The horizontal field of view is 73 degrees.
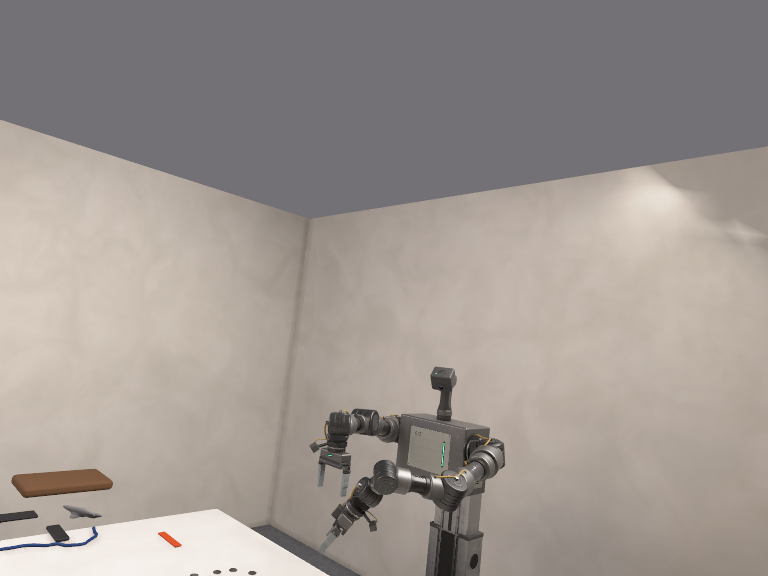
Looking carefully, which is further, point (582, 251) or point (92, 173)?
point (92, 173)

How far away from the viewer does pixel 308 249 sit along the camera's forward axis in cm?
491.1

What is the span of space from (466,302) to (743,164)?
170.9 centimetres

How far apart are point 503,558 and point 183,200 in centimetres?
338.2

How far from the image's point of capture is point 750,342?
2.404 m

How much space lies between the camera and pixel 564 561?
282.3 cm

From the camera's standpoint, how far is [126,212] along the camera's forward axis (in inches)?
149.53

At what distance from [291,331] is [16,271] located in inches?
85.52

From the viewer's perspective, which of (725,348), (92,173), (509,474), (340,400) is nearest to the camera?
(725,348)

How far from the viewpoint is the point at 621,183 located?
2942mm

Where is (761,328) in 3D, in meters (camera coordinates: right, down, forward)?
(1.724, 0.185, 2.384)

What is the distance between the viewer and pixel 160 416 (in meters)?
3.967

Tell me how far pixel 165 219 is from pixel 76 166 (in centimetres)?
68.0

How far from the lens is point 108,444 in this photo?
12.156ft

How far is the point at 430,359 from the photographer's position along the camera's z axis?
368.7 centimetres

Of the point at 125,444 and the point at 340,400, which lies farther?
the point at 340,400

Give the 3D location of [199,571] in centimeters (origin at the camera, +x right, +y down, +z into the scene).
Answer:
(-67.4, 103.5, 190.7)

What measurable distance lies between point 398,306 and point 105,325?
210.5 centimetres

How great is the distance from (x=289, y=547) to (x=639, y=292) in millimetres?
3266

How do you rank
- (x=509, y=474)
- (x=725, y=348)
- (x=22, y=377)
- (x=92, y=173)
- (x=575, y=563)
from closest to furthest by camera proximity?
(x=725, y=348) < (x=575, y=563) < (x=509, y=474) < (x=22, y=377) < (x=92, y=173)

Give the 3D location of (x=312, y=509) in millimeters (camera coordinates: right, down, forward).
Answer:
(-587, 1819, 4288)

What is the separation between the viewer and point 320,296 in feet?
15.321
